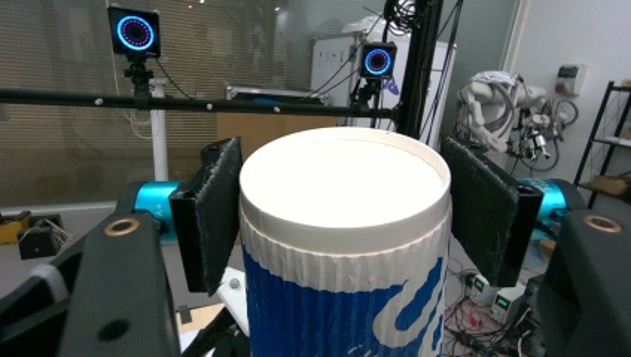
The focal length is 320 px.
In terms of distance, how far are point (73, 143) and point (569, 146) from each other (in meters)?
3.865

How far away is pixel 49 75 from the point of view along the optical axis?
197.7 centimetres

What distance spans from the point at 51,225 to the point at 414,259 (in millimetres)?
2355

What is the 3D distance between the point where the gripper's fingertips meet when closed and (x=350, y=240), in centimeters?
3.9

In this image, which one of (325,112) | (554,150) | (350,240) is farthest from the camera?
(554,150)

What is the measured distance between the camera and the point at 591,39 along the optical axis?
2566 mm

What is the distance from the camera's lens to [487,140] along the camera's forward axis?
8.508 feet

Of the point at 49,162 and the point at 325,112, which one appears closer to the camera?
the point at 325,112

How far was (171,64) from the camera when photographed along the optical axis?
2.199 meters

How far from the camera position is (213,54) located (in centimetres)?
227.6

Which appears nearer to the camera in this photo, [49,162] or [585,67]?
[49,162]

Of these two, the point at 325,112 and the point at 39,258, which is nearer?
the point at 325,112

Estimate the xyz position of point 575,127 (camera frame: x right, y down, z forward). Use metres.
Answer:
(2.203, -0.432, 2.719)

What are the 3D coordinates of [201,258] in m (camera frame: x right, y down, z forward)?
(-0.028, 0.019, 0.079)

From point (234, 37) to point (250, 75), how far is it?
10.79 inches

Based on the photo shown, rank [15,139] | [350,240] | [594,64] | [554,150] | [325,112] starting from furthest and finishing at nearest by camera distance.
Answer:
1. [554,150]
2. [594,64]
3. [15,139]
4. [325,112]
5. [350,240]

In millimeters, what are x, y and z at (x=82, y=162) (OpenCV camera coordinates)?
(-1602, -105, 2213)

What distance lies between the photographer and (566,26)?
8.855 ft

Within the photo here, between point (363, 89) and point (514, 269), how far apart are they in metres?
1.275

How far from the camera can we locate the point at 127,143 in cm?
228.0

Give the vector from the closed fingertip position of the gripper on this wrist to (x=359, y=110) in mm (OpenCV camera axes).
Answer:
(173, -283, 1220)

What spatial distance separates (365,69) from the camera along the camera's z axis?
47.34 inches

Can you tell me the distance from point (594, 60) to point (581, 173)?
90.5 centimetres

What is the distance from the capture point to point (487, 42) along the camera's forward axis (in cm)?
293.2

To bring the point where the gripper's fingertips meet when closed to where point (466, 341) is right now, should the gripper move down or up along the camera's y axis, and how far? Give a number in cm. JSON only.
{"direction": "down", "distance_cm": 75.7}

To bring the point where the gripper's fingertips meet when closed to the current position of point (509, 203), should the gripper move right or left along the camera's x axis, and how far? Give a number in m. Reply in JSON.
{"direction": "right", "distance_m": 0.038}

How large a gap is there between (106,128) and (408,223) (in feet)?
8.499
